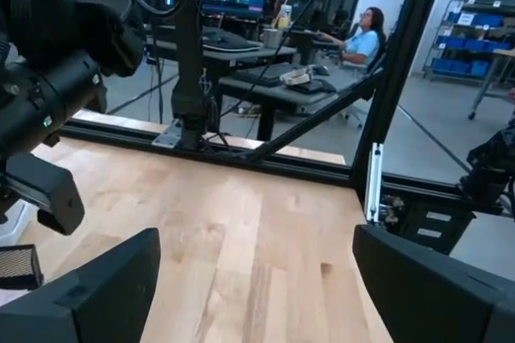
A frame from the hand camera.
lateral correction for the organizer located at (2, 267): left 25 centimetres
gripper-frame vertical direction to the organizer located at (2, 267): down
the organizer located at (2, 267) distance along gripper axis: 19 centimetres
